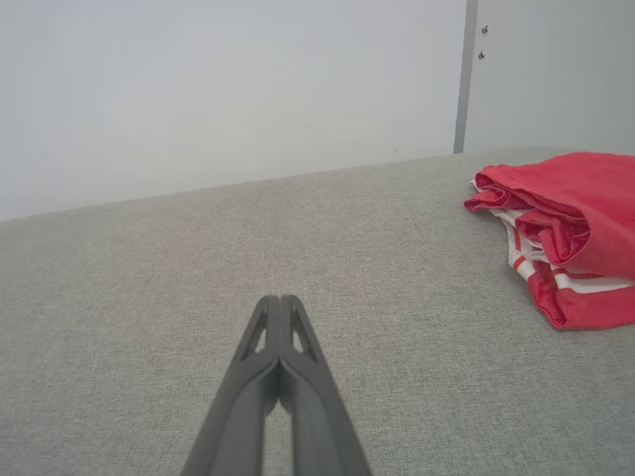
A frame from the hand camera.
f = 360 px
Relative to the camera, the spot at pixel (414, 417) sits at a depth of 18.7 centimetres.
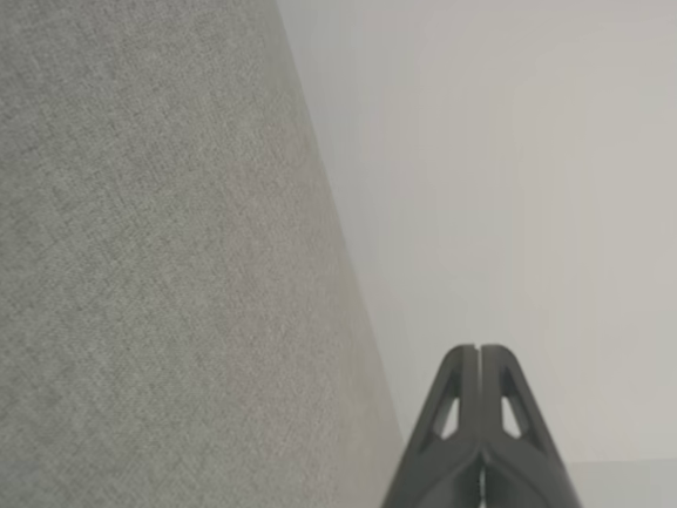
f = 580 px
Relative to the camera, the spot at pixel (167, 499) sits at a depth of 22.3 centimetres.
